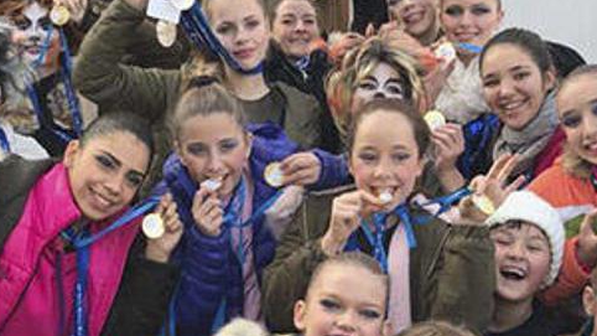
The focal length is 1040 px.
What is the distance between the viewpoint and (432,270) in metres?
3.05

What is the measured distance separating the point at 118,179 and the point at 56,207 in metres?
0.20

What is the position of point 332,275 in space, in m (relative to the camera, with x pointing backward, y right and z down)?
(-2.77, 0.09, 0.29)

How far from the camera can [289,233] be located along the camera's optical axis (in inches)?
129

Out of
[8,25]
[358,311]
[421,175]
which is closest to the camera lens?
[358,311]

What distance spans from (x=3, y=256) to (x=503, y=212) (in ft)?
4.93

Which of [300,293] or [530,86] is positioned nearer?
[300,293]

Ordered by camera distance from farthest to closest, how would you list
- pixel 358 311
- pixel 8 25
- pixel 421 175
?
pixel 8 25 > pixel 421 175 > pixel 358 311

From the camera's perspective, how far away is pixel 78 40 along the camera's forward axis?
455 cm

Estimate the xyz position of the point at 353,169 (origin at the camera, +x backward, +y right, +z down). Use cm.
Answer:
(-319, 17, 0)

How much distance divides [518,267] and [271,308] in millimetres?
769

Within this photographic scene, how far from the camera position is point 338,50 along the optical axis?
4.34 meters

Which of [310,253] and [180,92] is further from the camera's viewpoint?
[180,92]

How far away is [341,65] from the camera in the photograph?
13.0 ft

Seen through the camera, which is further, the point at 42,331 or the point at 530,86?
the point at 530,86

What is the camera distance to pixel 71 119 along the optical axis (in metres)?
4.45

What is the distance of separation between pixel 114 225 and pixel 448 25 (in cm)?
187

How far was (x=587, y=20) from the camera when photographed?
34.4ft

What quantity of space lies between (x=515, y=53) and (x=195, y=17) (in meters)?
1.14

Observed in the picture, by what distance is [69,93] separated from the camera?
14.3ft

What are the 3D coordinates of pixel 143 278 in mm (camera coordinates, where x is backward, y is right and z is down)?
(-3108, -466, 331)

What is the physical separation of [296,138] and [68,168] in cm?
95

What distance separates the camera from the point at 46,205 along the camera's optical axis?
119 inches
